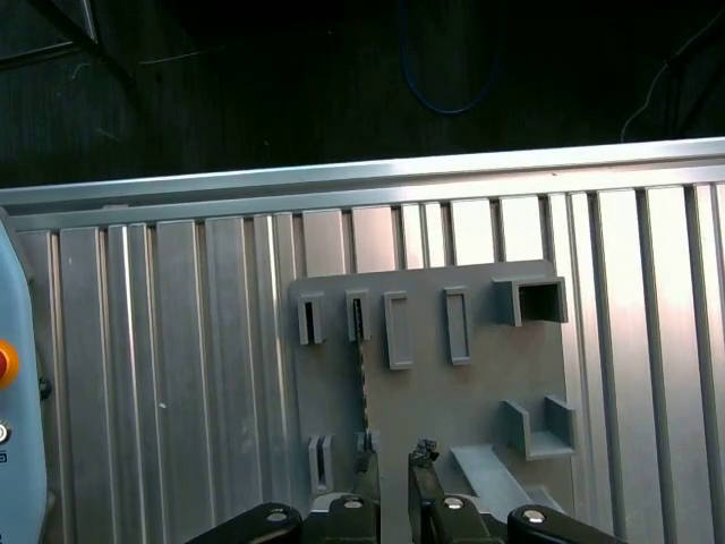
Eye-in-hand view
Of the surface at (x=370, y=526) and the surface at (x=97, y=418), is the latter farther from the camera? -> Yes.
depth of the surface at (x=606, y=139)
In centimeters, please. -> About 115.3 cm.
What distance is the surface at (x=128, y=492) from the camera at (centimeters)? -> The surface at (x=128, y=492) sits about 35.5 cm away.
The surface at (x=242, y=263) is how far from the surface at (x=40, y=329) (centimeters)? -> About 17.0 cm apart.
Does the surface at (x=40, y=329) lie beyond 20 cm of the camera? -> Yes.
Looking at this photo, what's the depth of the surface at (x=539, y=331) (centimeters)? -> That's 35.3 cm.
